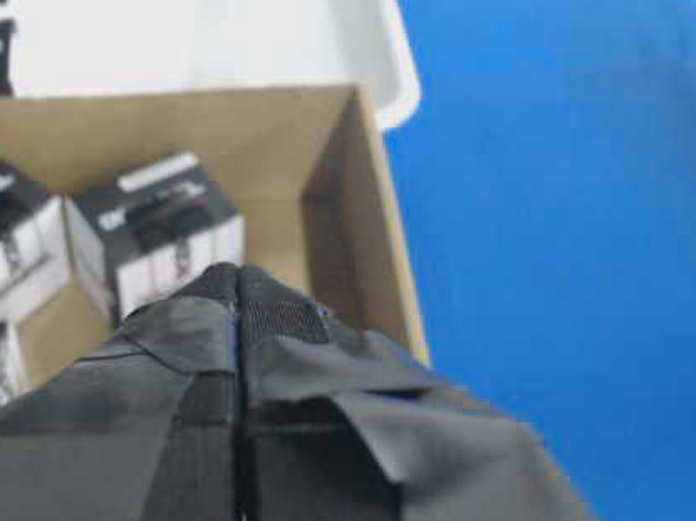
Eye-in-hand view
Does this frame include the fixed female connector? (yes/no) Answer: no
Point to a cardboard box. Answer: column 342, row 195
